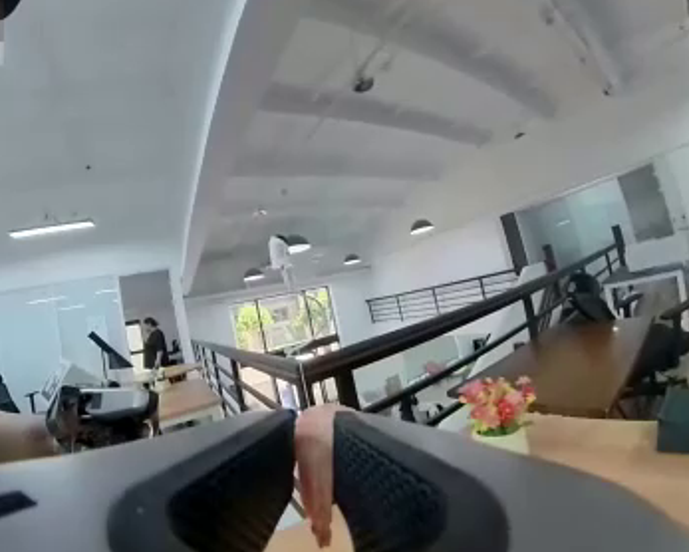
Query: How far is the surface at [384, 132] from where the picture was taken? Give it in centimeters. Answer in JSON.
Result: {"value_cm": 465.4}
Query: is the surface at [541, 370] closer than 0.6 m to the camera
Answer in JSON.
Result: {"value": false}
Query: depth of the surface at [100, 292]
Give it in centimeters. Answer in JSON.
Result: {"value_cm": 404.7}
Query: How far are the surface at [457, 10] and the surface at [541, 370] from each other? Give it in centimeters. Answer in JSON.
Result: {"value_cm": 326.4}
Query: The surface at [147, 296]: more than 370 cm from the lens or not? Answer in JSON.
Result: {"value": true}
